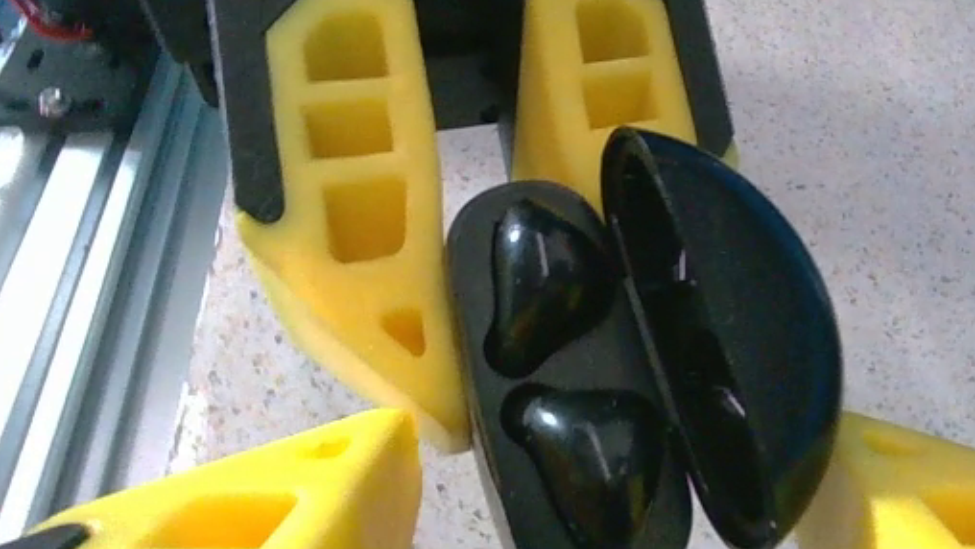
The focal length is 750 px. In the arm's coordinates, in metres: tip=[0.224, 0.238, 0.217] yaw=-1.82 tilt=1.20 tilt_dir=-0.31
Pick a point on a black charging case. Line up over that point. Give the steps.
Black charging case: at (649, 346)
Spot straight below the gripper: (601, 446)
Offset right in the picture ~ 0.003 m
Offset up in the picture ~ 0.006 m
Picture right, in the arm's axes = (cos(yaw), sin(yaw)) = (cos(-1.82), sin(-1.82)) = (-0.247, -0.969)
Picture up, in the arm's axes = (-sin(yaw), cos(yaw)) = (0.969, -0.247)
Move = offset right * picture right + offset up * picture up = 0.003 * (-0.247, -0.969) + 0.006 * (0.969, -0.247) = (0.005, -0.004) m
Target = tip + move = (0.224, 0.238) + (0.005, -0.004) = (0.229, 0.234) m
Length of the move = sqrt(0.005**2 + (-0.004)**2) = 0.006 m
Lined up before the move (within 0.02 m)? 0.006 < 0.02, so yes
